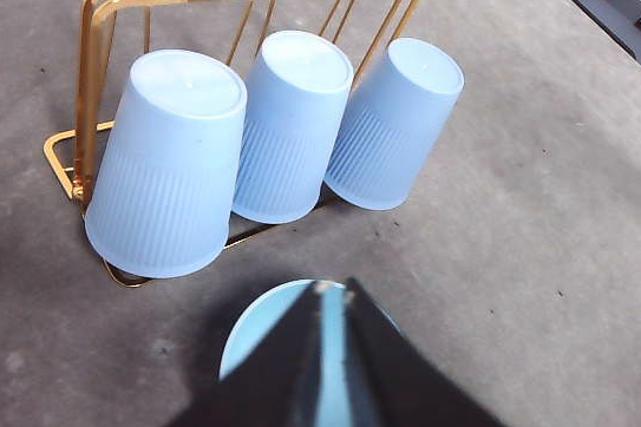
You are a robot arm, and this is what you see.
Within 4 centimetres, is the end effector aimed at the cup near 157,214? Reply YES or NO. NO.
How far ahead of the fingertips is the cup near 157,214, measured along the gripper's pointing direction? That'd be 6.0 inches.
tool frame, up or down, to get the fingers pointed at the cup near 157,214 You'd move down.
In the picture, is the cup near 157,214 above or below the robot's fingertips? In the picture, the cup near 157,214 is above the robot's fingertips.
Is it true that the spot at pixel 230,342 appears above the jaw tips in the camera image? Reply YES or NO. NO.
